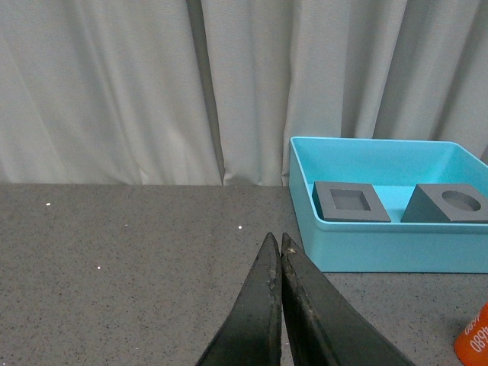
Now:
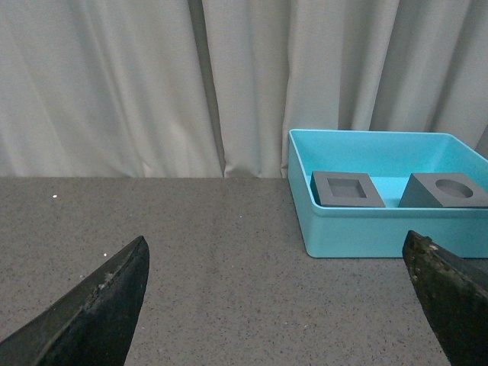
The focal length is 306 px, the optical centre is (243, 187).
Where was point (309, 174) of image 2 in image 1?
[311, 184]
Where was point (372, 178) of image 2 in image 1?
[376, 188]
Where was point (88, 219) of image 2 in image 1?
[82, 228]
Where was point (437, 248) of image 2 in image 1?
on the gripper
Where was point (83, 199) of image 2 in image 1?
[77, 207]
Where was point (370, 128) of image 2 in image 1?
[373, 136]
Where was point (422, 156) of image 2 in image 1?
[426, 165]
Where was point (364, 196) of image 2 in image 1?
[368, 208]
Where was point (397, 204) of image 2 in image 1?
[401, 215]
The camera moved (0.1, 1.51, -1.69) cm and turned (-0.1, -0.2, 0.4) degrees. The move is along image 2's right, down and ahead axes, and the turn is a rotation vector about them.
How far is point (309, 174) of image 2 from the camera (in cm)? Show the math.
In image 1: (311, 184)
Lens distortion: small
Without the rotation = (311, 184) rotated by (0.1, 0.2, -0.4) degrees = (312, 183)
Parallax in y = 183 - 174 = 9 px, too small to triangulate
Depth ≈ 63.6 cm
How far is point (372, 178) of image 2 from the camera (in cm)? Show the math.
In image 1: (376, 188)
Lens distortion: small
Without the rotation = (376, 188) rotated by (0.1, 0.2, -0.4) degrees = (377, 187)
Parallax in y = 187 - 178 = 9 px, too small to triangulate
Depth ≈ 64.1 cm
